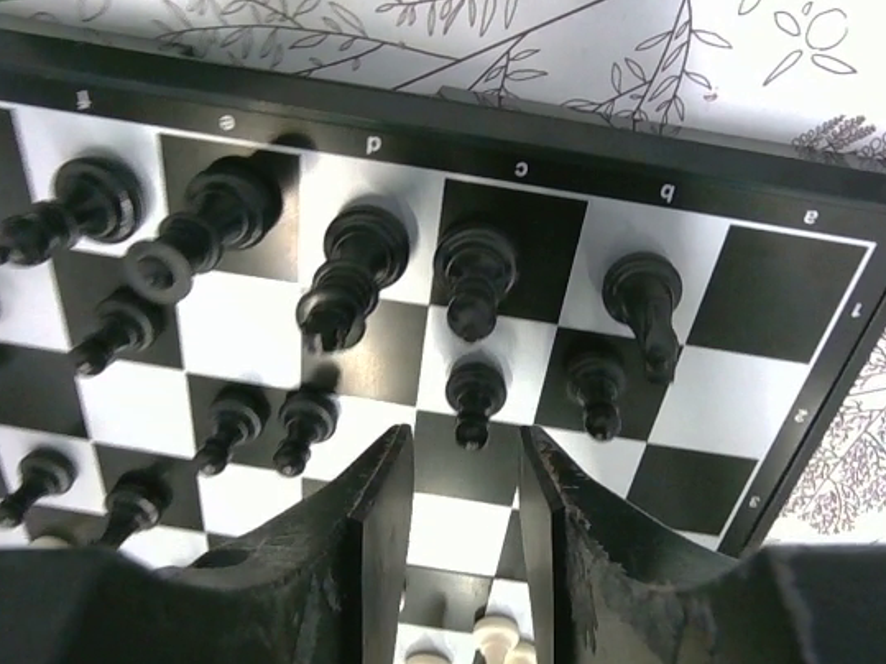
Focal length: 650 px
Input: Which direction in the camera image, right or left, would you advise sending the gripper so it ends up nearer the small black pawn located at <46, 470>?
Output: left
Input: Which sits closer to the frame's right border: the small black pawn located at <46, 470> or the cream-white pawn located at <497, 633>?
Output: the cream-white pawn
